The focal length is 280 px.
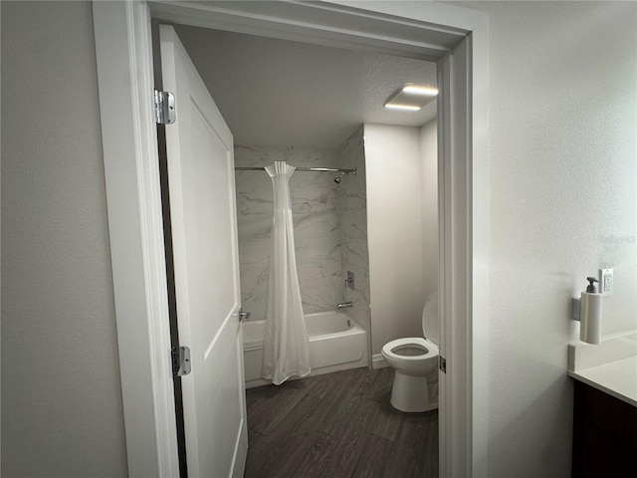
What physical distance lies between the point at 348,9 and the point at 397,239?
2.16 meters

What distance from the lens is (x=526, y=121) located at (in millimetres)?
956

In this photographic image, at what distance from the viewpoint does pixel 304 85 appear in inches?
68.2

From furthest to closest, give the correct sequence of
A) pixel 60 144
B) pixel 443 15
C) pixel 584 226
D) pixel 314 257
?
1. pixel 314 257
2. pixel 584 226
3. pixel 443 15
4. pixel 60 144

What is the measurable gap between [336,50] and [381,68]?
0.32 m

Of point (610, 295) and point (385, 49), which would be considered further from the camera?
point (610, 295)

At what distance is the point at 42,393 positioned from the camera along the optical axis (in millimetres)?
611

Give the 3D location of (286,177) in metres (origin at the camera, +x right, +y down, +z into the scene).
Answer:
(-0.28, -0.53, 2.42)

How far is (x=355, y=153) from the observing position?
2.76 metres

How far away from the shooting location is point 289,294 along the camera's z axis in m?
2.47

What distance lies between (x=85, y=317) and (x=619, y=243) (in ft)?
6.05

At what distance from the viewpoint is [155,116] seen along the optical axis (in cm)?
72

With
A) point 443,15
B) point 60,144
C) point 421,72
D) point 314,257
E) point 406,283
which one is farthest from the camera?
point 314,257

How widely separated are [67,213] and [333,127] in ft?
7.58

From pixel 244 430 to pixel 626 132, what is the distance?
231cm

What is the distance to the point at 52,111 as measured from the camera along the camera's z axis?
590 mm

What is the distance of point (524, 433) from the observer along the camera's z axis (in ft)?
3.42

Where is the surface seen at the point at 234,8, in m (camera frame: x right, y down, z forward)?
(-0.21, -0.59, 0.71)

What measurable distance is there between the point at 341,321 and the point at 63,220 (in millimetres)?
2889

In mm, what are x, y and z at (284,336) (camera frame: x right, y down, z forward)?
(-297, 839, 2398)

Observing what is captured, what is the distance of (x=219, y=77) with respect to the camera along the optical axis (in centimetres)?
161

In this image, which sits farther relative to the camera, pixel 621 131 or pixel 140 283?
pixel 621 131
